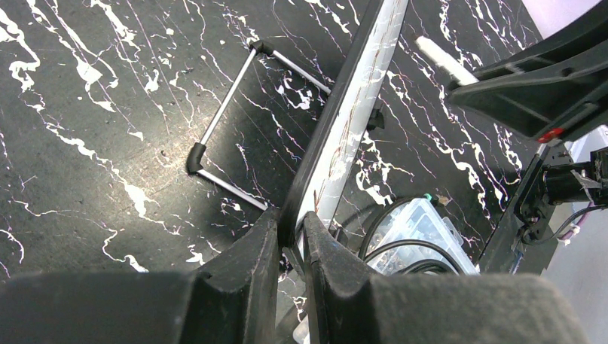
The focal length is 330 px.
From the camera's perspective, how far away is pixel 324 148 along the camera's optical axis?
126 millimetres

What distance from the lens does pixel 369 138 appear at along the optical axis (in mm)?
389

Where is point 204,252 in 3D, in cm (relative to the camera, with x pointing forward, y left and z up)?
(28.1, 8.7, -7.0)

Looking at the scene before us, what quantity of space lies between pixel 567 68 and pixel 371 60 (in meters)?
0.175

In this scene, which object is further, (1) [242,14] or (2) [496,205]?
(2) [496,205]

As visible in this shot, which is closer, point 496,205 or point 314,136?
point 314,136

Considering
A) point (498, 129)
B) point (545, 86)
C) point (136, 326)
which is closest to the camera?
point (136, 326)

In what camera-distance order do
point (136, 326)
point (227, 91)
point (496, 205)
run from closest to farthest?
1. point (136, 326)
2. point (227, 91)
3. point (496, 205)

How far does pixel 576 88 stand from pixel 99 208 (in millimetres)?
374

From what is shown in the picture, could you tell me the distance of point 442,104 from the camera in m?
0.462

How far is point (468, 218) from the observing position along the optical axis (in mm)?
453

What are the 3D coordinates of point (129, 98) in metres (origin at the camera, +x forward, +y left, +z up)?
(0.271, 0.147, 0.062)

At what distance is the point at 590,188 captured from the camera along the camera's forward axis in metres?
0.483

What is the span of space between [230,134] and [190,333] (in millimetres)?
285

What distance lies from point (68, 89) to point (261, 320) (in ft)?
0.891

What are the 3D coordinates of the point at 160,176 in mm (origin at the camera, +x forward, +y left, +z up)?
(273, 122, -4)

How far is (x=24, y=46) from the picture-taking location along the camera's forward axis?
241 mm

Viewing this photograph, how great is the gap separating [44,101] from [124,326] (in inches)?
11.31

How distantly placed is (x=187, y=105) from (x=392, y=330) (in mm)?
295

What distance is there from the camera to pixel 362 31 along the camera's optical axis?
0.476 ft

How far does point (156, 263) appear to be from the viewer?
262 millimetres

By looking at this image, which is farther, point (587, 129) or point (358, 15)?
point (358, 15)

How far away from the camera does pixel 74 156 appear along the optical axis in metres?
0.245
